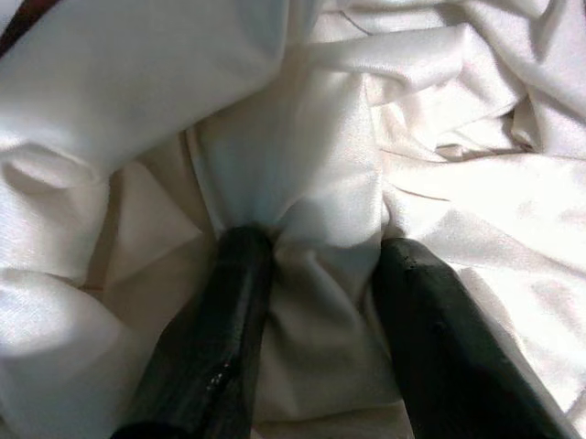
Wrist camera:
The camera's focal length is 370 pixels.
- I'd like the distance from the camera to point (x=337, y=16). I need it in centimetres. Leave out the unit.
= 8.4
- Give me the depth of point (x=307, y=138). I need it in centimetres. Leave out the unit.
= 8.4
- Let me know the depth of point (x=145, y=200). I need it in centimetres. Leave out the unit.
= 9.0
